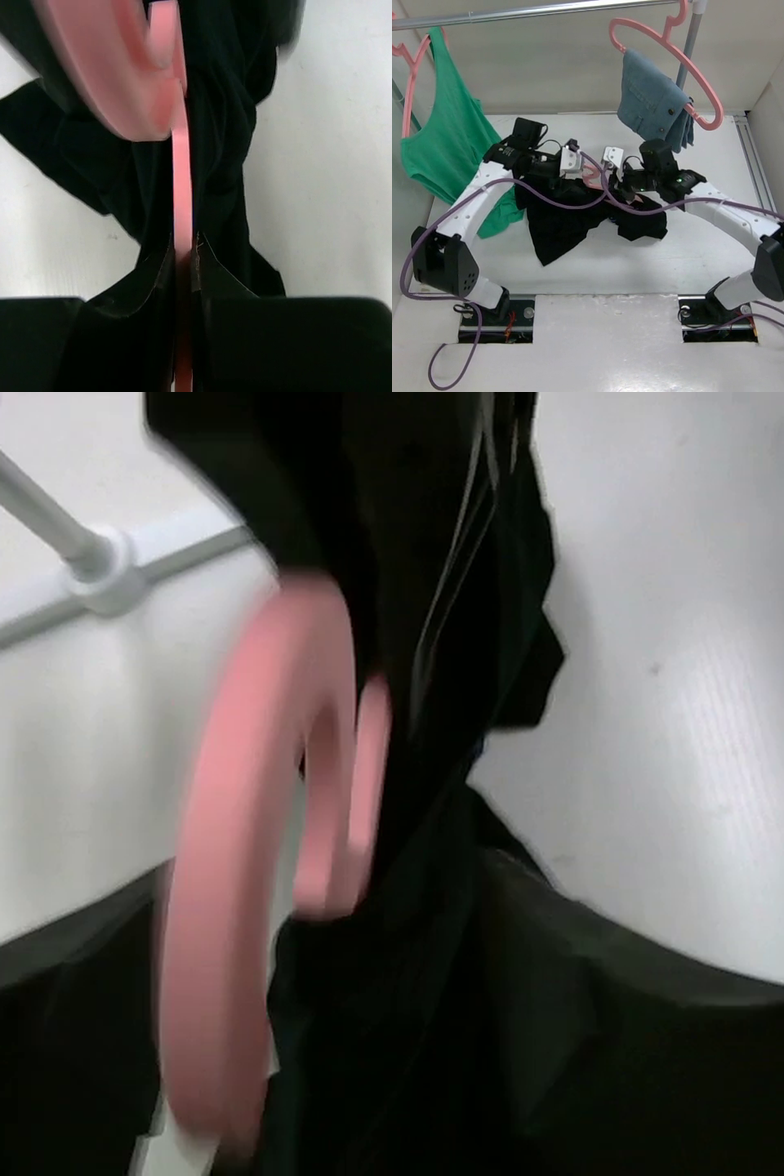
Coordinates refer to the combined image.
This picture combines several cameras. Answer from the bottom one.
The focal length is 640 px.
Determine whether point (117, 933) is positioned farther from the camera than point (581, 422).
No
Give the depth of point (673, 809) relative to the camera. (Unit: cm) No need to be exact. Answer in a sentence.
The camera sees point (673, 809) at a depth of 35 cm.
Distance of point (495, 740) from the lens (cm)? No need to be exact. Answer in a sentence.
Point (495, 740) appears at a camera distance of 37 cm.
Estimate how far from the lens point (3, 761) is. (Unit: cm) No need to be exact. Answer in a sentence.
From the lens, point (3, 761) is about 44 cm away.
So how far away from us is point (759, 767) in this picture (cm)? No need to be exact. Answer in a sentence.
The photo places point (759, 767) at a depth of 34 cm.
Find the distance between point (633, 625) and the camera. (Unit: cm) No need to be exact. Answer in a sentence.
The estimated depth of point (633, 625) from the camera is 37 cm.
